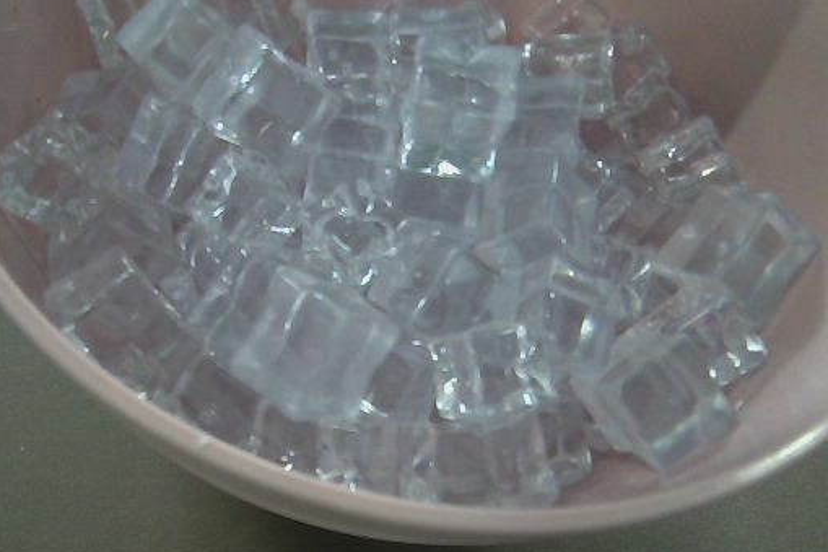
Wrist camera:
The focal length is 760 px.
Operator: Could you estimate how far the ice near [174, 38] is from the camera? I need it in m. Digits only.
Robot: 0.183
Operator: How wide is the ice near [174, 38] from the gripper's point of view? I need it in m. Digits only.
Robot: 0.022
